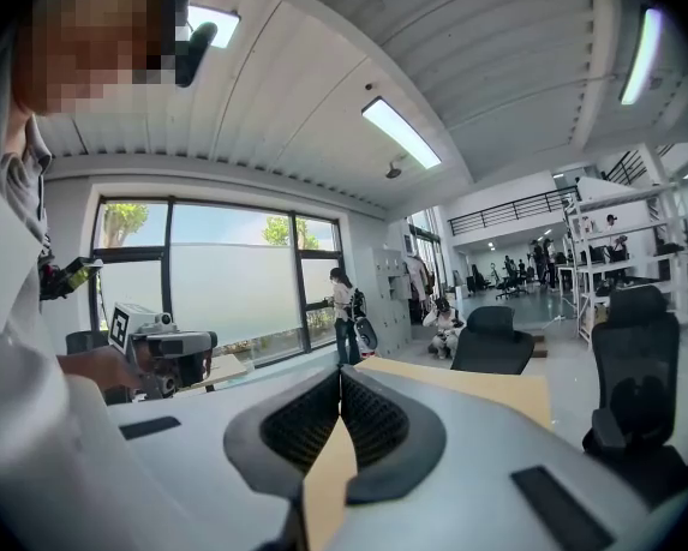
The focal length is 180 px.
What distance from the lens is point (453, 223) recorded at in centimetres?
467.2

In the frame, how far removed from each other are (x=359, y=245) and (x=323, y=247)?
66.0cm

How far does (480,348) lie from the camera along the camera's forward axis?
0.863 meters

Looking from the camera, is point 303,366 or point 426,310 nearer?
point 303,366

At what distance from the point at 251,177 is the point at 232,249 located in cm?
95.5

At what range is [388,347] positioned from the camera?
275.4 cm

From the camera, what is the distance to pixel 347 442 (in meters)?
0.460

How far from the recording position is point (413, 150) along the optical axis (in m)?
1.586

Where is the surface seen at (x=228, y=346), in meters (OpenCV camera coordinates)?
(-1.452, 0.893, 1.971)

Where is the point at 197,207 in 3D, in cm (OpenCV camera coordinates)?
(-187.9, -89.0, 187.5)

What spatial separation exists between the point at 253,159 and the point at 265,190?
1.460ft

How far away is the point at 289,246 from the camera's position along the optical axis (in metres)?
2.709

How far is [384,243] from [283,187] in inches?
92.38

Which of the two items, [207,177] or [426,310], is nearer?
[207,177]

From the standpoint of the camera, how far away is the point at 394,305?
9.766ft

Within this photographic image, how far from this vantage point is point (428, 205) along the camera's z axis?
3.176 m

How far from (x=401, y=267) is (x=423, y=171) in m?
1.684

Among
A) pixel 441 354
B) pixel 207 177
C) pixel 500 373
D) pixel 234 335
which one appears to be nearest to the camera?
pixel 500 373

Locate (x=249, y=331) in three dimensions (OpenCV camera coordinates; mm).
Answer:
(-1238, 737, 2152)

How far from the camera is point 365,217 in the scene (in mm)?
3518

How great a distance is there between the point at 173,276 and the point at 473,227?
6287 mm

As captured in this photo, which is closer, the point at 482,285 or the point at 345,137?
the point at 345,137

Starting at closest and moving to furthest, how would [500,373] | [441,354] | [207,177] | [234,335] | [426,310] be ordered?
[500,373] < [207,177] < [234,335] < [441,354] < [426,310]
